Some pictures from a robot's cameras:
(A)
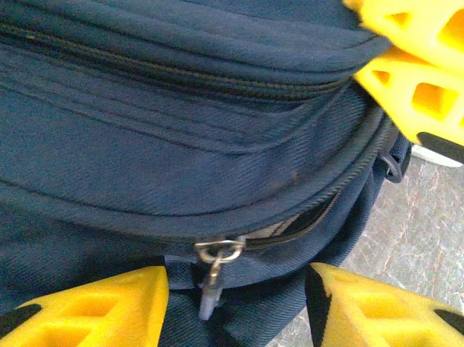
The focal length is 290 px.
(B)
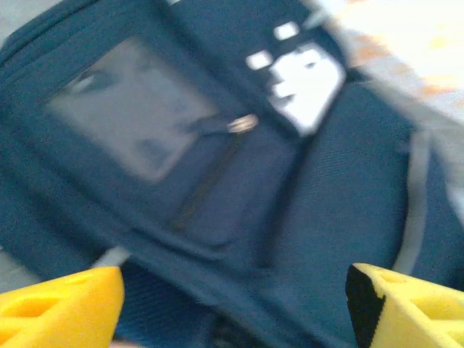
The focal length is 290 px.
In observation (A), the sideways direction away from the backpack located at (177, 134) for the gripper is right.
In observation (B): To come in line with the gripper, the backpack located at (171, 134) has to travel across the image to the right.
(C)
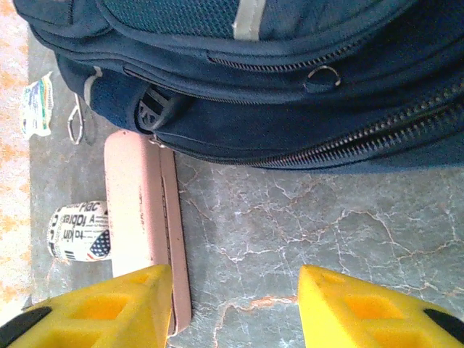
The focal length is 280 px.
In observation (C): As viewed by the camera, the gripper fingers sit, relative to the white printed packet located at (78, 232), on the right.
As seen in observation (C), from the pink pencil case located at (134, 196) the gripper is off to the right.
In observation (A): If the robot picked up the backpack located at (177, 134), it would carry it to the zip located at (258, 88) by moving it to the right in the frame.
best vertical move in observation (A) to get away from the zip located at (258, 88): down
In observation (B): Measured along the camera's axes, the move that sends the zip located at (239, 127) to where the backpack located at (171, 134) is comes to 51 mm to the left, 8 mm down and 19 mm back.
